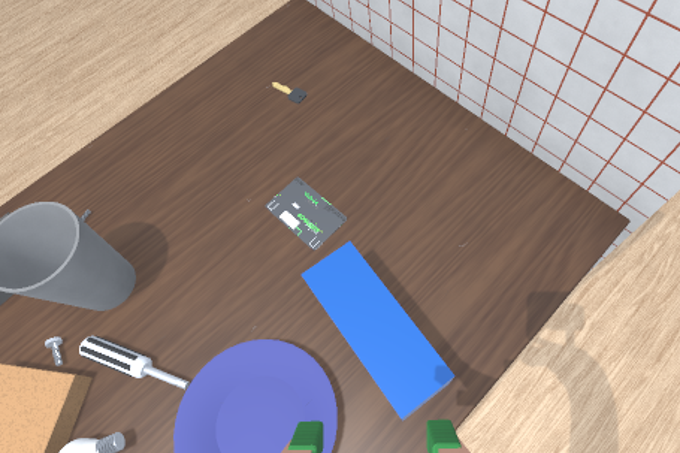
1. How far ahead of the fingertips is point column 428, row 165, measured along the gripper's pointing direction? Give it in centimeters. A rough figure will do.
37 cm
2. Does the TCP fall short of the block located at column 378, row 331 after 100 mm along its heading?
yes
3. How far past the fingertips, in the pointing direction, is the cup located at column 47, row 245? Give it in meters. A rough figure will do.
0.29 m
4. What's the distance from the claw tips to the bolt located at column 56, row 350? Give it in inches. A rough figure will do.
18 in
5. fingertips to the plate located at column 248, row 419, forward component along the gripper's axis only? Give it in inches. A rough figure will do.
10 in
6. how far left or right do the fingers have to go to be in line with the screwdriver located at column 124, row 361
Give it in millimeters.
245 mm left
